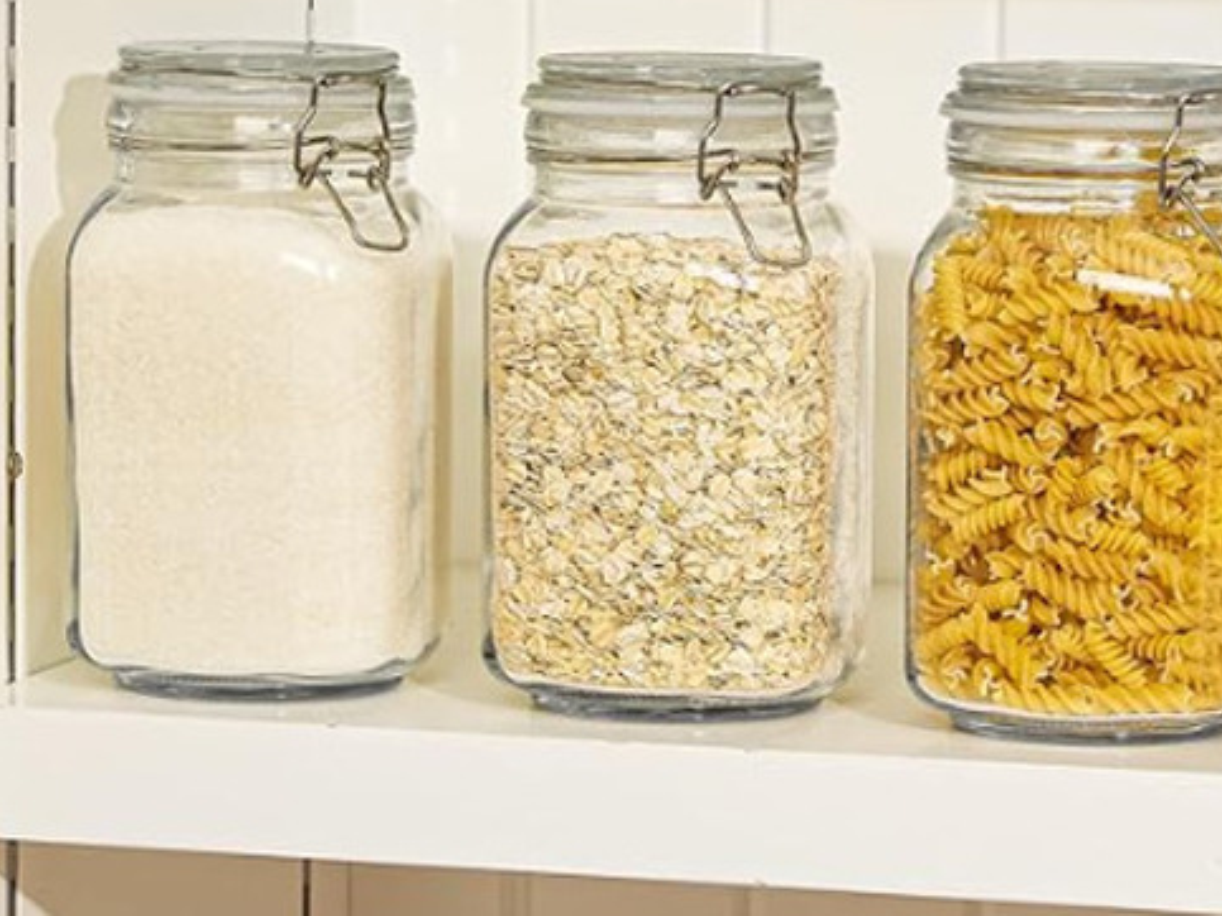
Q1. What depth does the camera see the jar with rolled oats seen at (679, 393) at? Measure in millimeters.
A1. 1202 mm

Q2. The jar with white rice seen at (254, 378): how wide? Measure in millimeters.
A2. 116 mm

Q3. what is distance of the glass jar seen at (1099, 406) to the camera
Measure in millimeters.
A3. 1176 mm

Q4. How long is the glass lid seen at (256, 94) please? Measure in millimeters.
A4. 95 mm

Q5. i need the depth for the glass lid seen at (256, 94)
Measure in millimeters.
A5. 1261 mm

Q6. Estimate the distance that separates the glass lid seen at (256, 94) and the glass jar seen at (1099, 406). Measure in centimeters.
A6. 28.5 cm

